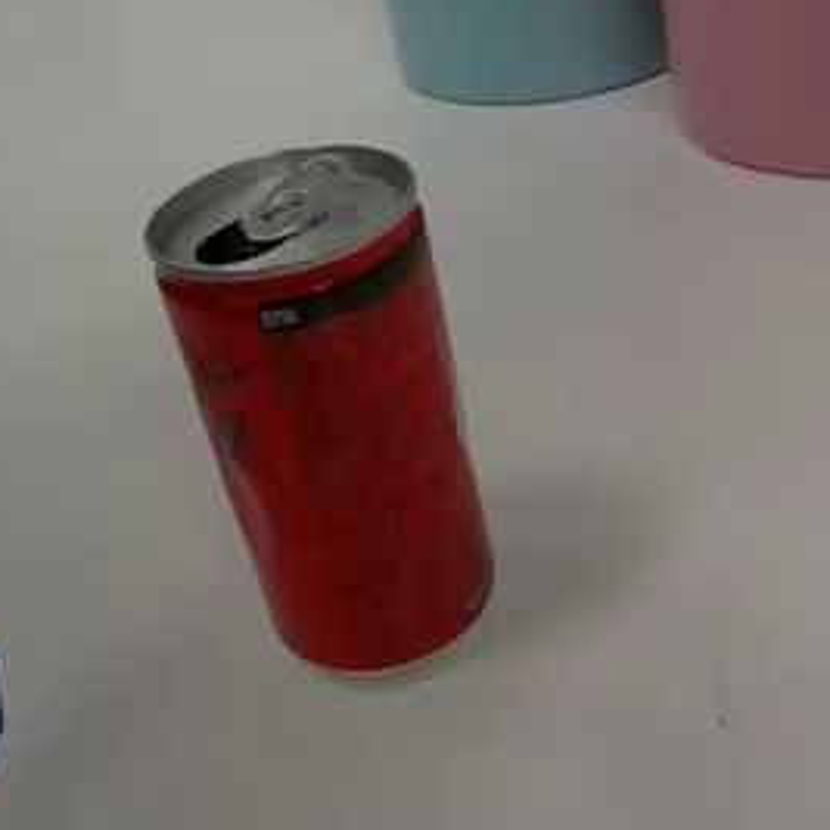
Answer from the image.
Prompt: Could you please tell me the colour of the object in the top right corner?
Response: Pink

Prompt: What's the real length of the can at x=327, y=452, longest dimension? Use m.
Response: 0.110

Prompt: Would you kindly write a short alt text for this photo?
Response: An opened red drink can stands on a white surface, with parts of a teal object and a pink object behind it.

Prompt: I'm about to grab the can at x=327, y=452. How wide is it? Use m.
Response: 0.049

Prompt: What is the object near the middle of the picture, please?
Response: A drink can

